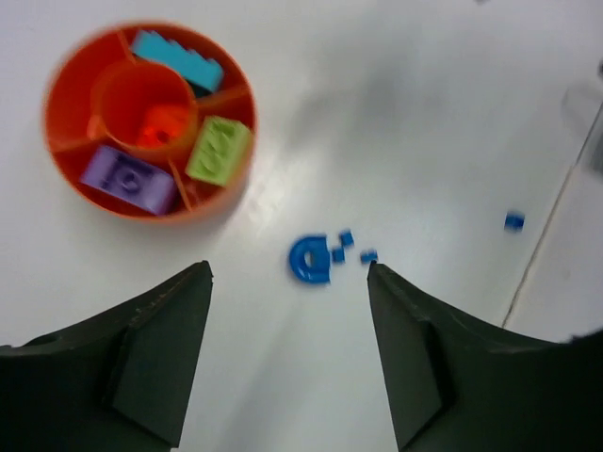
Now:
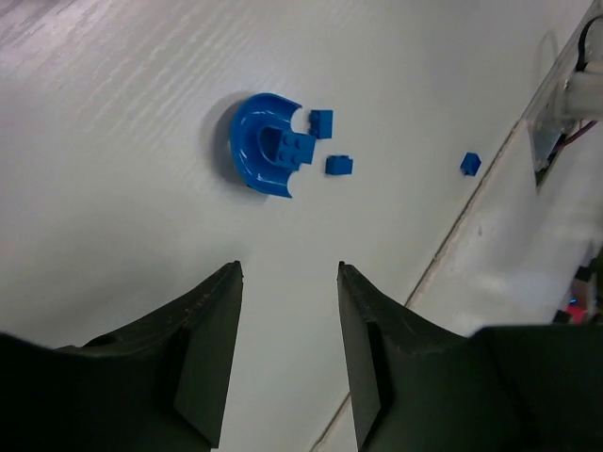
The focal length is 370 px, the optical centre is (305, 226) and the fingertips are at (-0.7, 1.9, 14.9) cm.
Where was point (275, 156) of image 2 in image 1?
[315, 264]
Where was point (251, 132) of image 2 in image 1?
[300, 256]
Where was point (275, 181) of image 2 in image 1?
[320, 276]
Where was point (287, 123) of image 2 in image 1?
[324, 244]
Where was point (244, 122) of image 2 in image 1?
[296, 253]
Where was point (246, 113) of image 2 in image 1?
[296, 249]
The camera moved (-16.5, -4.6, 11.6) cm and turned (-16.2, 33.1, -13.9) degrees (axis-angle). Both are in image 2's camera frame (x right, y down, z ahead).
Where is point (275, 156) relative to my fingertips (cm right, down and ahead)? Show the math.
Same point in image 1: (315, 264)
Lens distortion: small
With the camera's turn undone = (315, 264) rotated by (16.2, -33.1, 13.9) degrees = (80, 125)
Disparity in x = 80 − 275 = -195 px
Pixels from centre = 80 − 305 = -225 px
Depth = (focal length × move right − pixels from centre × move ahead) ÷ disparity = (370 × (-16.5) − (-225) × 11.6) ÷ (-195) = (-6105 − (-2610)) ÷ (-195) = -3495 ÷ (-195) = 17.9 cm
Right of the camera = (x − centre x) × depth ÷ focal length = (275 − 305) × 17.9 ÷ 370 = -1.5 cm
Down from the camera = (y − centre y) × depth ÷ focal length = (156 − 226) × 17.9 ÷ 370 = -3.4 cm
From the fingertips = (right, down, depth) − fingertips = (-1.5, -3.4, 17.9) − (-0.7, 1.9, 14.9) = (-0.8, -5.3, 3.0) cm
Between the fingers? no
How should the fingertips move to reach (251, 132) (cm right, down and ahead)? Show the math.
Same point in image 1: (300, 256)
Lens distortion: small
With the camera's turn undone = (300, 256) rotated by (16.2, -33.1, 13.9) degrees = (60, 110)
Disparity in x = 60 − 251 = -191 px
Pixels from centre = 60 − 305 = -245 px
Depth = (focal length × move right − pixels from centre × move ahead) ÷ disparity = (370 × (-16.5) − (-245) × 11.6) ÷ (-191) = (-6105 − (-2842)) ÷ (-191) = -3263 ÷ (-191) = 17.1 cm
Right of the camera = (x − centre x) × depth ÷ focal length = (251 − 305) × 17.1 ÷ 370 = -2.5 cm
Down from the camera = (y − centre y) × depth ÷ focal length = (132 − 226) × 17.1 ÷ 370 = -4.3 cm
From the fingertips = (right, down, depth) − fingertips = (-2.5, -4.3, 17.1) − (-0.7, 1.9, 14.9) = (-1.8, -6.2, 2.2) cm
Between the fingers? no
